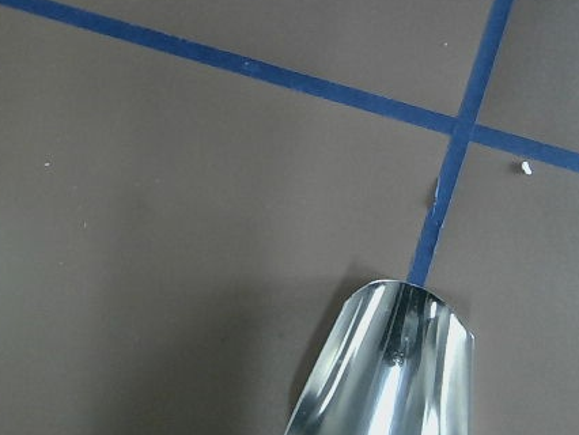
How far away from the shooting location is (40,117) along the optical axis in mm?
350

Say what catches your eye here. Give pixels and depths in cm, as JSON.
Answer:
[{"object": "empty scoop", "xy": [379, 416], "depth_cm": 33.2}]

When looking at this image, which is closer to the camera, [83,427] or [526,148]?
[526,148]

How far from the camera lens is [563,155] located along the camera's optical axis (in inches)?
13.11

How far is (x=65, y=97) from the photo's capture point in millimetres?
348

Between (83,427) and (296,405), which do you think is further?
(83,427)

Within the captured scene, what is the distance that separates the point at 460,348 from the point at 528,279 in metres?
0.053

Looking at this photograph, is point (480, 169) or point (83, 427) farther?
point (83, 427)

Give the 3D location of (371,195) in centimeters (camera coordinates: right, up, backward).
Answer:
(4.5, 1.2, -34.2)

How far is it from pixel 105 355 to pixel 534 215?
251 mm

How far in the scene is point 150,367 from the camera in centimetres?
36.1

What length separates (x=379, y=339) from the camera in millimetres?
335

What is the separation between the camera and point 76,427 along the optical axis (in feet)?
1.206

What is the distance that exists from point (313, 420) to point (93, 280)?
14.4cm

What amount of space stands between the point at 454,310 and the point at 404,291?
0.103ft

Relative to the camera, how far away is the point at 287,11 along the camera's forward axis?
0.335 m

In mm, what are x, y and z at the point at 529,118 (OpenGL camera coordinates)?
(129, 53, -332)

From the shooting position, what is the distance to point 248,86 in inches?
13.41
